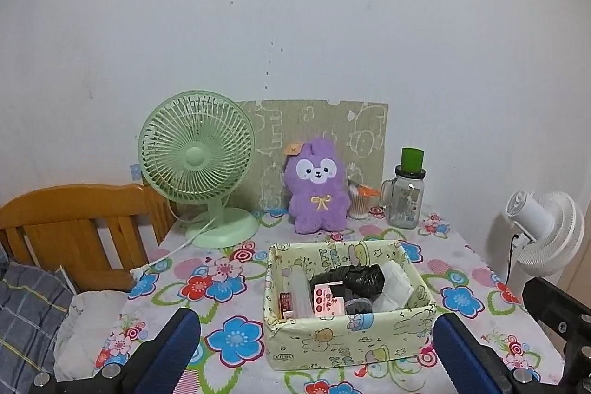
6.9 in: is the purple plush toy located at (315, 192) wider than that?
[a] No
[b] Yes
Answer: [a]
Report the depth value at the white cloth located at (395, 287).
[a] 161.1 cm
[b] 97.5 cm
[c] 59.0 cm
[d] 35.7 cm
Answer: [d]
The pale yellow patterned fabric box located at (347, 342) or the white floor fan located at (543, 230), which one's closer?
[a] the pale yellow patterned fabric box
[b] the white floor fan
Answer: [a]
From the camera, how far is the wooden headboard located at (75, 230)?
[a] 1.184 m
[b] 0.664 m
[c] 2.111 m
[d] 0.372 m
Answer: [b]
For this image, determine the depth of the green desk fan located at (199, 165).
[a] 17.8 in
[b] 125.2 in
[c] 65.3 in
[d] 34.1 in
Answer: [a]
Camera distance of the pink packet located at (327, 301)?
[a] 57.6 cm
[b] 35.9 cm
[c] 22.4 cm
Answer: [b]
